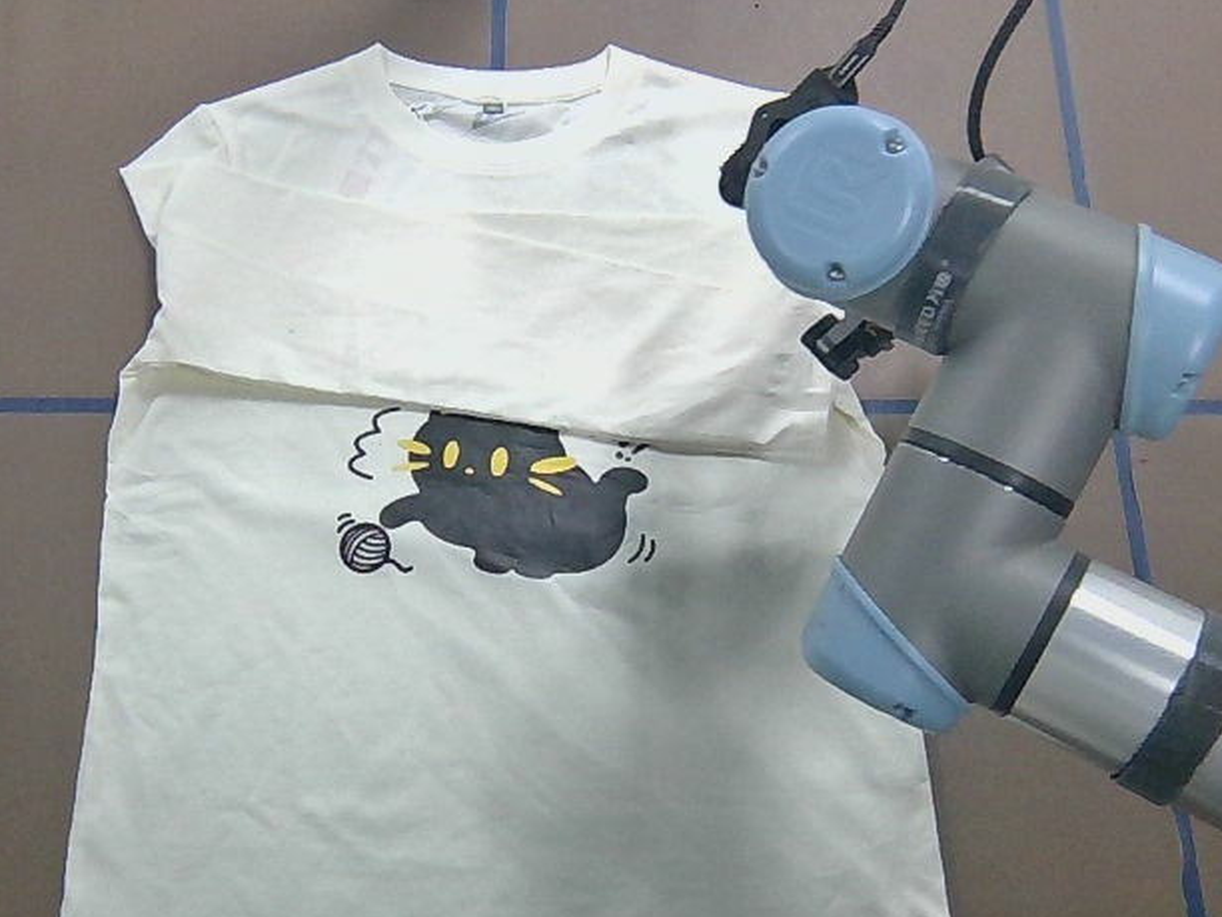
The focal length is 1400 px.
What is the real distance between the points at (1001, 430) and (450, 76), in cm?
57.5
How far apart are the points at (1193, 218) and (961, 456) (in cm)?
51.9
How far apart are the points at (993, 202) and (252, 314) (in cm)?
50.7
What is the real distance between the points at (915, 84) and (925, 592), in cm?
56.6
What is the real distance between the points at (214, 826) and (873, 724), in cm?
38.7
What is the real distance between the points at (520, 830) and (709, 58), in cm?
56.8
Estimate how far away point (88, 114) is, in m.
0.977
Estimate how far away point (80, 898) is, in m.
0.782
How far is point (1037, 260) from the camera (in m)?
0.550
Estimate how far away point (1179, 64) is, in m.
0.995
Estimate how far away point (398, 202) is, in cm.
94.3
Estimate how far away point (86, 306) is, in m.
0.926
